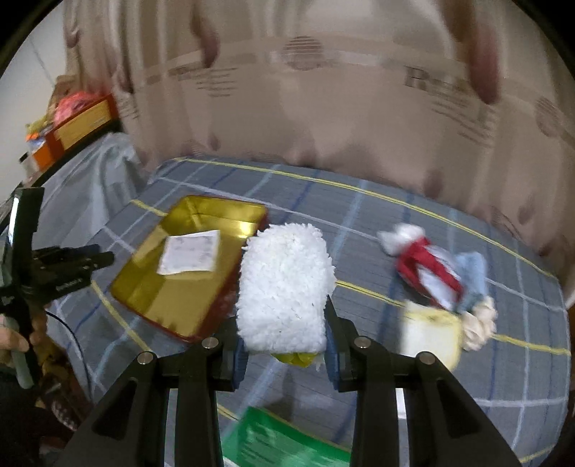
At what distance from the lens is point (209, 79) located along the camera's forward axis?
406mm

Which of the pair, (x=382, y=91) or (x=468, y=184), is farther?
(x=468, y=184)

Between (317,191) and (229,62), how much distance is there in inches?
13.98

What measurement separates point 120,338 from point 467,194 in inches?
26.90

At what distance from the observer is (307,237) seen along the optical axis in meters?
0.112

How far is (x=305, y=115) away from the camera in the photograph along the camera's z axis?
40.1 cm

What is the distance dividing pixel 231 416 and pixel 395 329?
8.91 inches

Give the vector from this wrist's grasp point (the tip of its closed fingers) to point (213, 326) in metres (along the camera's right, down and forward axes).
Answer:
(-0.088, 0.061, 0.110)

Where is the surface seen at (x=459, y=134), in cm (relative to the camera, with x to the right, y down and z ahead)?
(31.7, -20.0, 27.3)

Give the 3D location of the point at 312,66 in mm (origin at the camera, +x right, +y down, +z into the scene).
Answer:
(50, -334, 317)

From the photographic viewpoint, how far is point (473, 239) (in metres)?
0.330

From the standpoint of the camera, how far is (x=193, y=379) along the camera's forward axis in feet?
0.185

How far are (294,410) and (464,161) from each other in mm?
489

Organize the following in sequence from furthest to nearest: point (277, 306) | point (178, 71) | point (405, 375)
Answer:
point (178, 71)
point (277, 306)
point (405, 375)

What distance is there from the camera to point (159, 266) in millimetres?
328

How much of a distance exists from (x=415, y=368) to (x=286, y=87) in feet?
1.563

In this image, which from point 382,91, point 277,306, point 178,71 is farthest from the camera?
point 178,71

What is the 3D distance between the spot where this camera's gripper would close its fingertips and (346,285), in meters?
0.189

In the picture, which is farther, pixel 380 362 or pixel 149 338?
pixel 149 338

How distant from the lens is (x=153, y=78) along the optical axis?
15.65 inches

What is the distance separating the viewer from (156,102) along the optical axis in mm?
457

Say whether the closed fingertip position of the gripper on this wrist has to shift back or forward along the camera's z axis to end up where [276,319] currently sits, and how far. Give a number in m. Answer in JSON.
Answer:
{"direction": "back", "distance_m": 0.042}

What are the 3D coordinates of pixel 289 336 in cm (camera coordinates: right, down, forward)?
(0.1, 3.8, 8.6)

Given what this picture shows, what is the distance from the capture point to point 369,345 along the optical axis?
2.90 inches

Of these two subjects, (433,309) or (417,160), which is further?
(417,160)

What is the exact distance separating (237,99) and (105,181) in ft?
2.249

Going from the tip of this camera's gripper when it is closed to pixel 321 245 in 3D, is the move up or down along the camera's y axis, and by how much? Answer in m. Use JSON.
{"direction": "up", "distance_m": 0.035}
